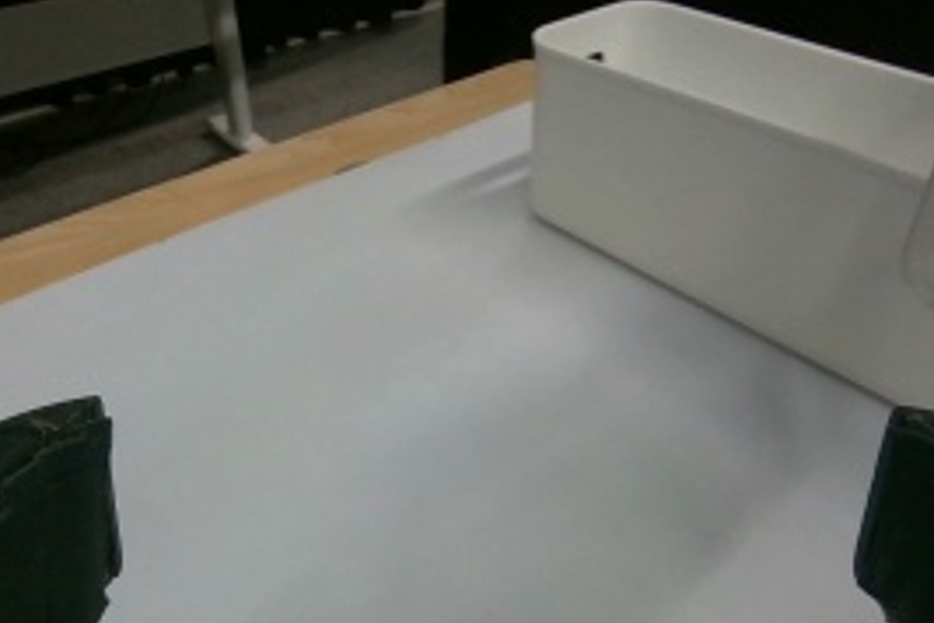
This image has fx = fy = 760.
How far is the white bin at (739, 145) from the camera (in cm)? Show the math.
Physical size ≈ 12.9 cm
Edges: (775, 337), (908, 71)
Size in pixels = sqrt((908 - 775)^2 + (337 - 71)^2) = 297 px
Depth = focal length * physical size / size in pixels = 760 * 12.9 / 297 = 33.0 cm
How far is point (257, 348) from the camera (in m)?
0.34
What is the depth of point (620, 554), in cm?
26.2
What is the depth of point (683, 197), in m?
0.34
